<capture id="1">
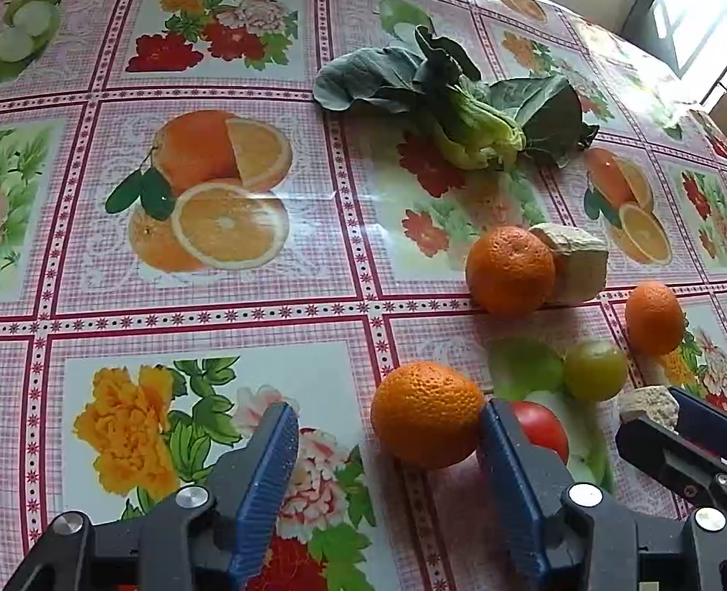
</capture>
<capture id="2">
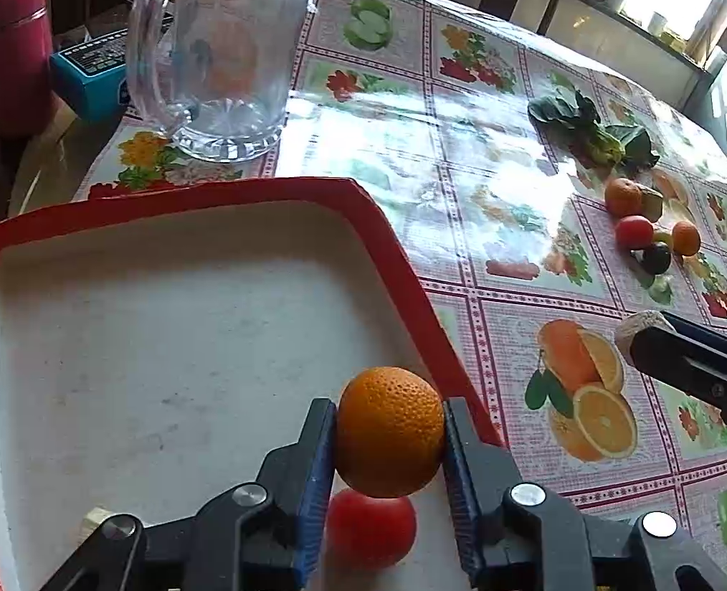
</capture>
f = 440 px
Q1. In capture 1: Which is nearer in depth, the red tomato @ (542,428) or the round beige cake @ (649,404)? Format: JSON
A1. {"value": "red tomato"}

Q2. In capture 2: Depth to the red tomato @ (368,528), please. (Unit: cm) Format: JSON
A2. {"value_cm": 13.2}

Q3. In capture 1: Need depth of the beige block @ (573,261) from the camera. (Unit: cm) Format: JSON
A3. {"value_cm": 16.7}

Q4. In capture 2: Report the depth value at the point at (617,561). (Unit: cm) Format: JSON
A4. {"value_cm": 6.0}

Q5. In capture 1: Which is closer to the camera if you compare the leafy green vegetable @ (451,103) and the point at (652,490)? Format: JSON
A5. {"value": "point at (652,490)"}

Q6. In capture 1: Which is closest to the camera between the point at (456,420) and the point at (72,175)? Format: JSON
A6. {"value": "point at (456,420)"}

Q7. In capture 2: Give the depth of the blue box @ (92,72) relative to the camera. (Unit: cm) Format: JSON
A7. {"value_cm": 24.2}

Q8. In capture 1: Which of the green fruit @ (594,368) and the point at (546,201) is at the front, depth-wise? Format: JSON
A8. {"value": "green fruit @ (594,368)"}

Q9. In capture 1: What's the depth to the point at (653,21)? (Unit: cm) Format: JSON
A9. {"value_cm": 114.3}

